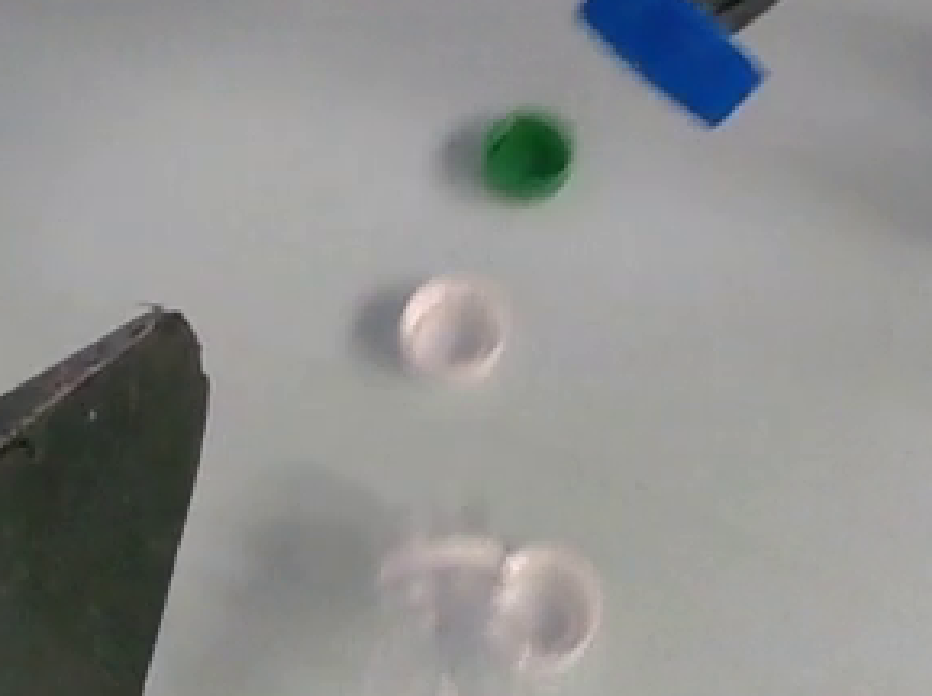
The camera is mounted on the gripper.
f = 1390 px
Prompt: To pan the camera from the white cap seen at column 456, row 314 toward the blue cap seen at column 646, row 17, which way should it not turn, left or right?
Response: left

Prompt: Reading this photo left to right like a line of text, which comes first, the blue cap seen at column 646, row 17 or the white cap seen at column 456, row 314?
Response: the white cap

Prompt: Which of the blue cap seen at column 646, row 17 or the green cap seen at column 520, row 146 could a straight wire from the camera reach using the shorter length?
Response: the blue cap

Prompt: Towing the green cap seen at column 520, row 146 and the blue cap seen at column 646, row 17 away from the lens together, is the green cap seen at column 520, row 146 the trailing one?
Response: no

